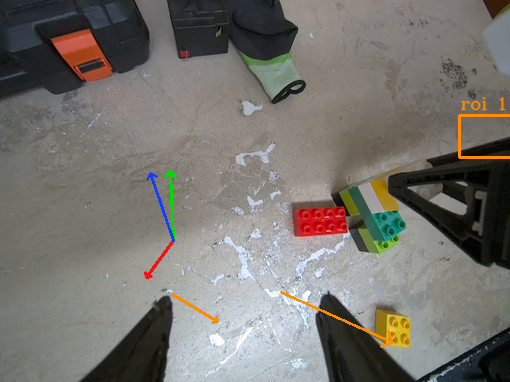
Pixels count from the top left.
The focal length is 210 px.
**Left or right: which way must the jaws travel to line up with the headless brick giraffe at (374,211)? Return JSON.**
{"answer": "right"}

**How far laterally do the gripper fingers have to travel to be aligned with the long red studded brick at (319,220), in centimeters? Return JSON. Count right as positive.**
{"right_cm": 8.6}

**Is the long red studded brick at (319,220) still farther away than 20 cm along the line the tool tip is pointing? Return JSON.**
{"answer": false}

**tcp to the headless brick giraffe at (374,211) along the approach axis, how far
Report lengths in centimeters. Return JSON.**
{"answer_cm": 12.4}

